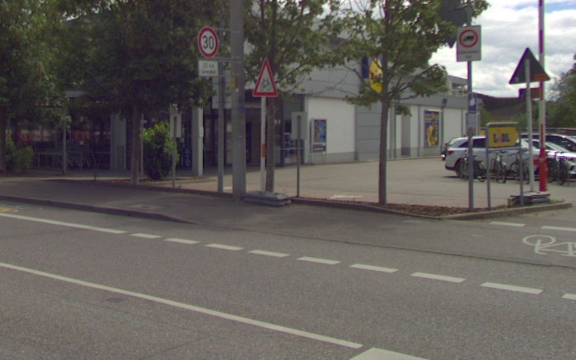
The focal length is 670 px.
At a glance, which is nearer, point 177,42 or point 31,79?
point 177,42

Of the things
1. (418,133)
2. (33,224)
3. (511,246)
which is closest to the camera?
(511,246)

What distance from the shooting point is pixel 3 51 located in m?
20.6

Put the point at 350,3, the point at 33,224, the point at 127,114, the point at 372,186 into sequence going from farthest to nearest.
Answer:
the point at 372,186 → the point at 127,114 → the point at 350,3 → the point at 33,224

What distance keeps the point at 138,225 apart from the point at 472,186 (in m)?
16.9

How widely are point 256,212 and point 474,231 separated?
3784 mm

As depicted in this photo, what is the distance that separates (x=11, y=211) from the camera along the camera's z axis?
13510mm

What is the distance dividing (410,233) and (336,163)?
83.5 ft

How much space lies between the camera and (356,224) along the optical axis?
11.8m

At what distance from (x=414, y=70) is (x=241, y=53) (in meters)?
3.20

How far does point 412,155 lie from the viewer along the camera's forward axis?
156ft

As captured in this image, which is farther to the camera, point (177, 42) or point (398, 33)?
point (177, 42)

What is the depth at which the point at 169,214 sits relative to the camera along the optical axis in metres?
12.5

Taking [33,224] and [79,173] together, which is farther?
[79,173]

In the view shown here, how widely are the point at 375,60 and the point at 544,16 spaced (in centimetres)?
461

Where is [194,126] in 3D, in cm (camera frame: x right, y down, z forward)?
(-411, -227, 2953)

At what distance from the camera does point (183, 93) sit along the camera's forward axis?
16.0 meters

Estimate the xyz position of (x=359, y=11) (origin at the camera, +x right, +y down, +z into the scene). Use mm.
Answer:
(1351, -3177, 13352)

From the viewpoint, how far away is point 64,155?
27.3m

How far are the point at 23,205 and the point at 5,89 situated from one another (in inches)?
265

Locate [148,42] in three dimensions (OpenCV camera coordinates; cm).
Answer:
(-318, -306, 1510)

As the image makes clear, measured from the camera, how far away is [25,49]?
1951 centimetres

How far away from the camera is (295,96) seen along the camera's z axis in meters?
14.6
